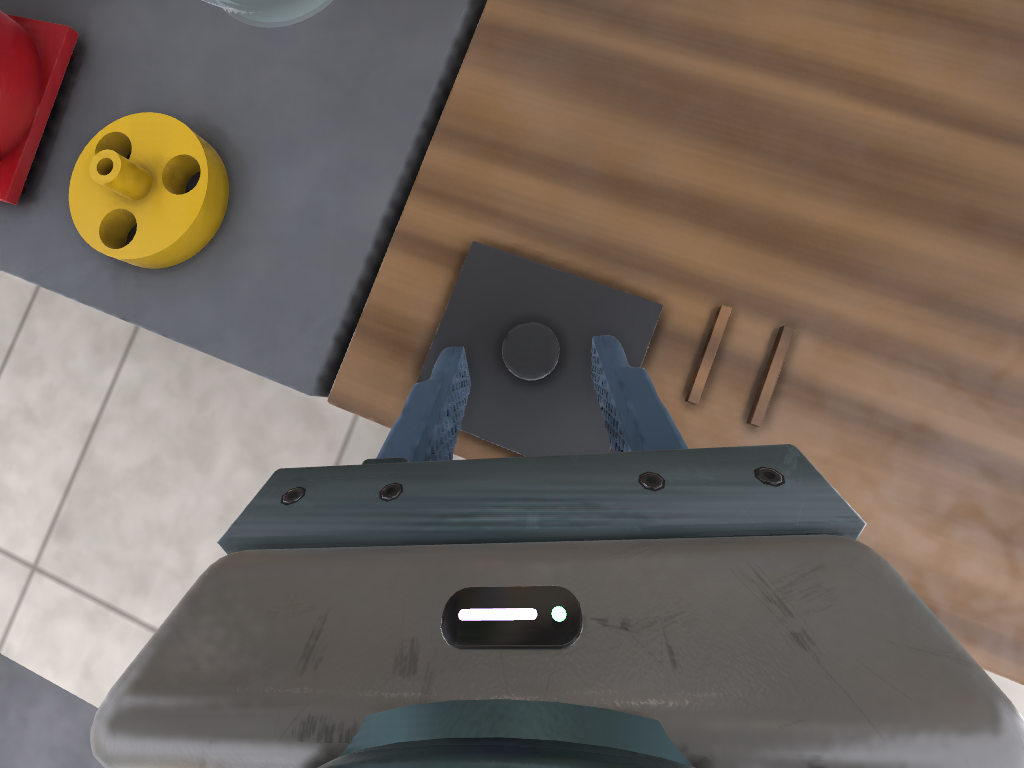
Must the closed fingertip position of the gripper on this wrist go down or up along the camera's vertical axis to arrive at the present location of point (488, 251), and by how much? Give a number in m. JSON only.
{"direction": "up", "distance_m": 0.070}

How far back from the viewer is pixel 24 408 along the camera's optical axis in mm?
1193

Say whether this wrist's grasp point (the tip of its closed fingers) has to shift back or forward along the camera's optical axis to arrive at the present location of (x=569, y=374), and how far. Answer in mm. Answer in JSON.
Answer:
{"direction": "forward", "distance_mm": 49}

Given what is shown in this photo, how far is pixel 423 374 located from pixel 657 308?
0.142 m

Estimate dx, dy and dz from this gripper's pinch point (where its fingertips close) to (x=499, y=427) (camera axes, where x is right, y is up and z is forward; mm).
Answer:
(-15, -35, 50)

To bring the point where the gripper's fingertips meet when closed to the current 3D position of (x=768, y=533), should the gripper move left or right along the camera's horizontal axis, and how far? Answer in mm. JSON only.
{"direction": "right", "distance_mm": 34}

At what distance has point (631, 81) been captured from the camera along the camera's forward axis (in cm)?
23.6

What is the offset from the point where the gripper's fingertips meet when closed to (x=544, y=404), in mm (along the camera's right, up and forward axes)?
(11, -22, 49)

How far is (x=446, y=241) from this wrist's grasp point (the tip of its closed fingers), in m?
0.122

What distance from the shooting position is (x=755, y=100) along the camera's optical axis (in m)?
0.227

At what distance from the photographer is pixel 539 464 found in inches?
2.97

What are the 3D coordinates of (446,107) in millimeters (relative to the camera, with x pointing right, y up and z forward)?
(-44, 185, 246)

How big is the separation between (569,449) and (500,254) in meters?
0.123

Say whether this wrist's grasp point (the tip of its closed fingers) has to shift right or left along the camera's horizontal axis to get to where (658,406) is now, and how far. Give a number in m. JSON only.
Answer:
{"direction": "right", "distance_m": 0.036}

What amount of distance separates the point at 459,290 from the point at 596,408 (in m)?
0.107

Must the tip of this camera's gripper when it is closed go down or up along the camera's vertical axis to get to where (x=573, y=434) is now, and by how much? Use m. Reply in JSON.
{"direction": "down", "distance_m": 0.039}

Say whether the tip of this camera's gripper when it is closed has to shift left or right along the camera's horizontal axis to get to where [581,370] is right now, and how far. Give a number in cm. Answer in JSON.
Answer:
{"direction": "right", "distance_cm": 3.2}

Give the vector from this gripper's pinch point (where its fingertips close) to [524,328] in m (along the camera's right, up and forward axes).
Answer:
(-0.001, 0.019, 0.027)

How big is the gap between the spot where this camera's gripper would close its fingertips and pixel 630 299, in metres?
0.087

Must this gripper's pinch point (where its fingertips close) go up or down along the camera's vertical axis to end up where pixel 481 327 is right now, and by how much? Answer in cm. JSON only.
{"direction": "up", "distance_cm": 2.4}
